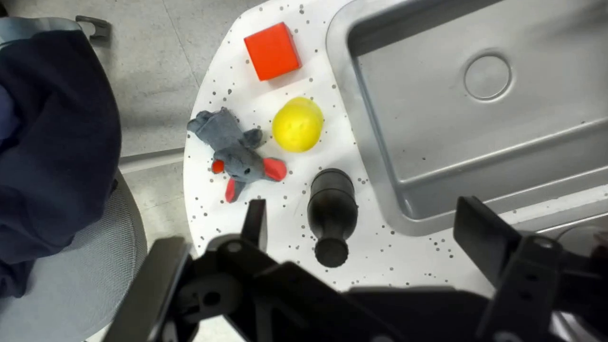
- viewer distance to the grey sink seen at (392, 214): 10.9 inches
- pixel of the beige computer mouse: no beige computer mouse visible
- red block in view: yes
